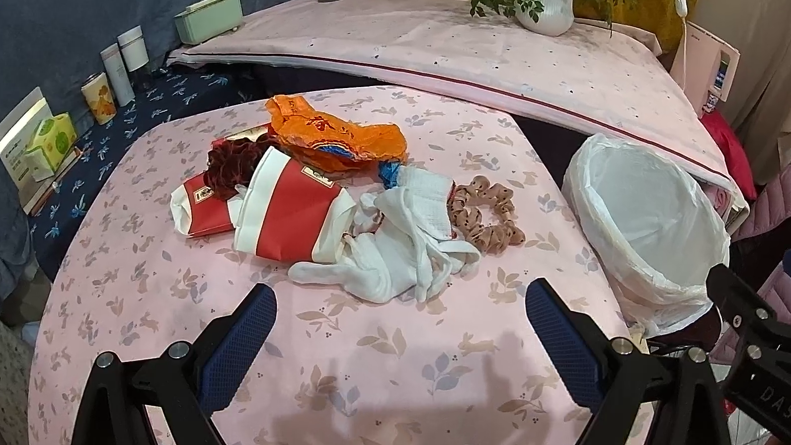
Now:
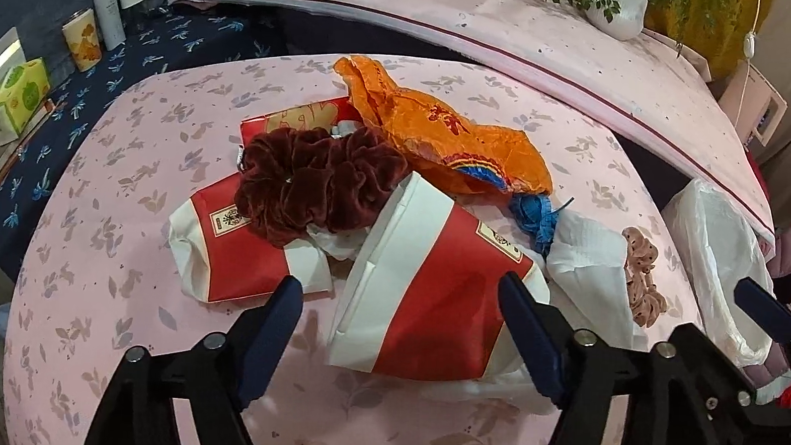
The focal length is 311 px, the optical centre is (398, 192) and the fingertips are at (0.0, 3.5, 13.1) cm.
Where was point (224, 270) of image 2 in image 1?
[198, 218]
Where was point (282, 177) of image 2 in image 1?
[224, 162]
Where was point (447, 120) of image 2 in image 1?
[319, 123]
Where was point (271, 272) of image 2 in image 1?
[222, 216]
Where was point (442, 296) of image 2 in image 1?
[286, 208]
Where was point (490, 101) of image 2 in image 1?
[389, 110]
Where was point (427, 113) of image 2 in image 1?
[306, 121]
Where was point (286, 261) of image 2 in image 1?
[228, 207]
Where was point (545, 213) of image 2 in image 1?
[393, 173]
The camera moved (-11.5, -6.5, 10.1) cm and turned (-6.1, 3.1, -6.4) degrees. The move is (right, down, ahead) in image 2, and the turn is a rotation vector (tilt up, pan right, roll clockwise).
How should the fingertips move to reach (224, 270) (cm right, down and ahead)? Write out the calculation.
Match in image 1: (198, 218)
Lens distortion: too large to triangulate
Depth by eye ≈ 14.4 cm
Right of the camera ≈ -9.4 cm
Down from the camera ≈ 4.2 cm
Offset = (right, down, depth) - fingertips = (-9.4, 4.2, 14.4) - (0.0, 3.5, 13.1) = (-9.4, 0.7, 1.3) cm
Between the fingers? no
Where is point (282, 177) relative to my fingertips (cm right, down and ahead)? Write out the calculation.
Match in image 1: (224, 162)
Lens distortion: too large to triangulate
Depth by eye ≈ 14.5 cm
Right of the camera ≈ -5.7 cm
Down from the camera ≈ -0.7 cm
Offset = (right, down, depth) - fingertips = (-5.7, -0.7, 14.5) - (0.0, 3.5, 13.1) = (-5.7, -4.2, 1.4) cm
Between the fingers? no
